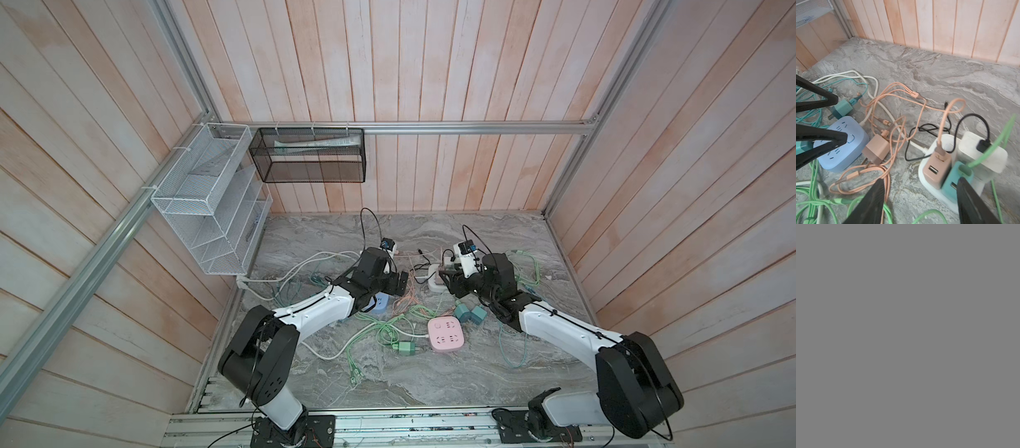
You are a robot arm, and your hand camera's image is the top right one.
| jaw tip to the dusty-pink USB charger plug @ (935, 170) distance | 0.08m |
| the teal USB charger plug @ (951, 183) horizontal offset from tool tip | 0.04m right |
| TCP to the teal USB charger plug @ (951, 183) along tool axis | 0.04m |
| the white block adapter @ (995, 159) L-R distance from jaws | 0.09m right |
